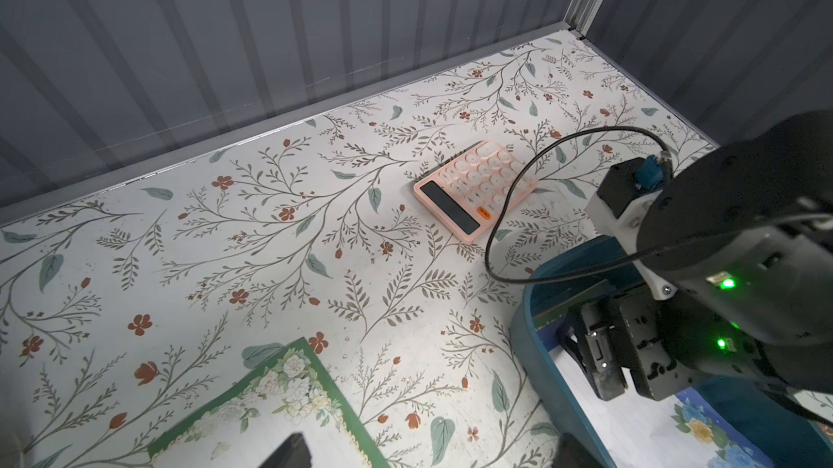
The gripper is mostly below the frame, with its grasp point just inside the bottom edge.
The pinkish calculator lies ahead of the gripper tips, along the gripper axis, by 29.2 centimeters.
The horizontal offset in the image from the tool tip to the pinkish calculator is 3.8 centimeters right.
